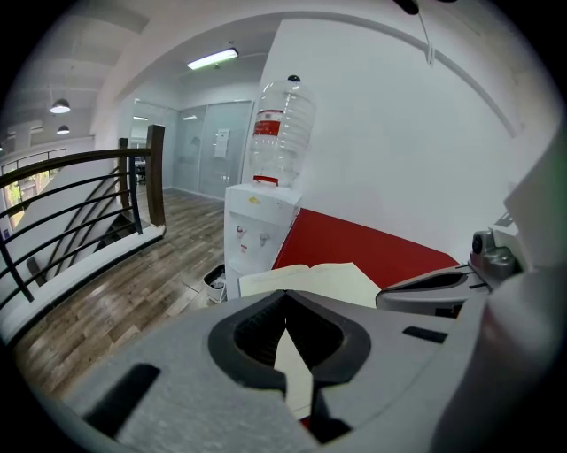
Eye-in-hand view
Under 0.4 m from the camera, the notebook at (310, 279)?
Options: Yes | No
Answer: Yes
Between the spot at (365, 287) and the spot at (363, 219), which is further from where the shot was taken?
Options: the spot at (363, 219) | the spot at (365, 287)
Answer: the spot at (363, 219)
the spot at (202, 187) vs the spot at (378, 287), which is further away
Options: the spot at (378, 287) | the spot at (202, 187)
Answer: the spot at (202, 187)
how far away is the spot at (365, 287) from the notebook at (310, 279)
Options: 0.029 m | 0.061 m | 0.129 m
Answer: 0.129 m
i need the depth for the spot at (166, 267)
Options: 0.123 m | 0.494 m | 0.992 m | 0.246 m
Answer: 0.992 m
